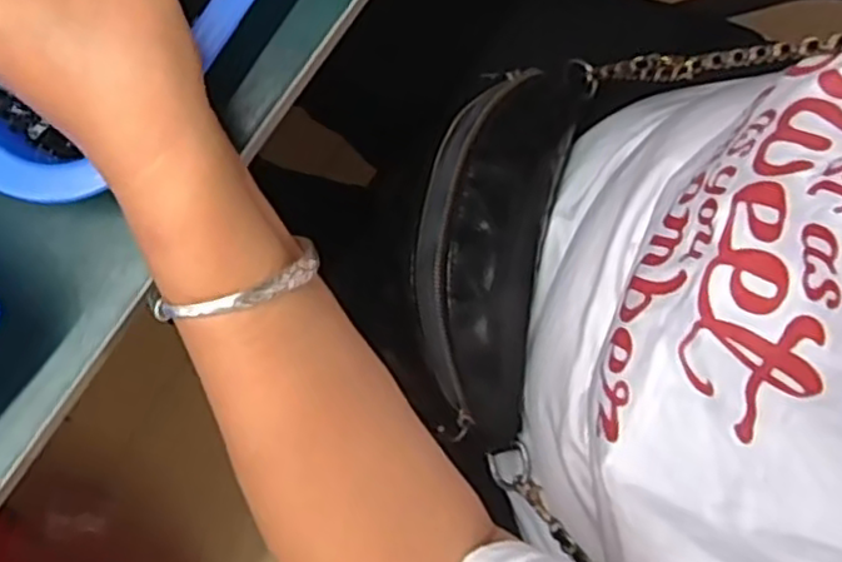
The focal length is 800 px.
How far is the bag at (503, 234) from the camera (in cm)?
47.9
